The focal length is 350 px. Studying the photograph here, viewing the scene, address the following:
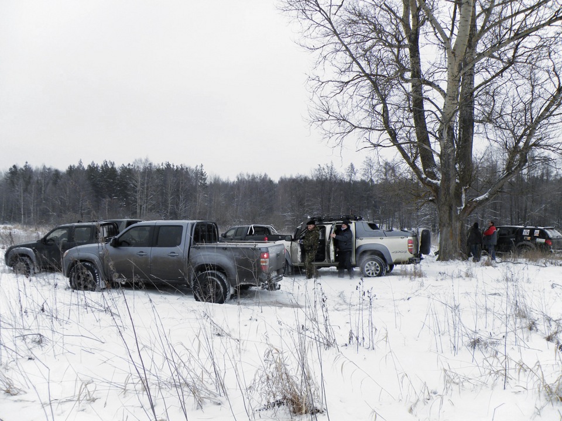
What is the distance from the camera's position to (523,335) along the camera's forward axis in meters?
4.09

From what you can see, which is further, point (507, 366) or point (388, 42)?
point (388, 42)

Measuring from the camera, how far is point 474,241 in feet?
48.6

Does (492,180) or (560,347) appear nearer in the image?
(560,347)

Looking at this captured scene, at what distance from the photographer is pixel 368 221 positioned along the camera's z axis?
11.2 metres

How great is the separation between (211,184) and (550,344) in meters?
74.8

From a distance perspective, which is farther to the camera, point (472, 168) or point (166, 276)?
point (472, 168)

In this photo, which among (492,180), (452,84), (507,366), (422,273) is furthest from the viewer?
(492,180)

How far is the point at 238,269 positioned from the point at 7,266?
7897 mm

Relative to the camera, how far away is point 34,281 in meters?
7.88

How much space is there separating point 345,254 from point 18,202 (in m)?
73.1

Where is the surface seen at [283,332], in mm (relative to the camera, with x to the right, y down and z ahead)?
(27, 1594, 4508)

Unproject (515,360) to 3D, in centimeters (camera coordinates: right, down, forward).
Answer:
(235, 150, 346)

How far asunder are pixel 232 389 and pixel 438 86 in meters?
13.5

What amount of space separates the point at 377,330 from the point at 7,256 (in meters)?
10.5

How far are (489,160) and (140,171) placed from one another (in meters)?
62.8

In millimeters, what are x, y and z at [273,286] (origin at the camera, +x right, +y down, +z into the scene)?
(-153, 1602, 7238)

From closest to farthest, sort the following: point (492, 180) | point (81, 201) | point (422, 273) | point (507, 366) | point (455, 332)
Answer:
1. point (507, 366)
2. point (455, 332)
3. point (422, 273)
4. point (492, 180)
5. point (81, 201)

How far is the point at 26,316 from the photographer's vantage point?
4750mm

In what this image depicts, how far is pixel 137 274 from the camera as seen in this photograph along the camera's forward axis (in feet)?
24.8

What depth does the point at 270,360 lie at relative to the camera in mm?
3363

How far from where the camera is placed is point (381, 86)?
13070 millimetres

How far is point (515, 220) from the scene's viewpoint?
56.2 metres
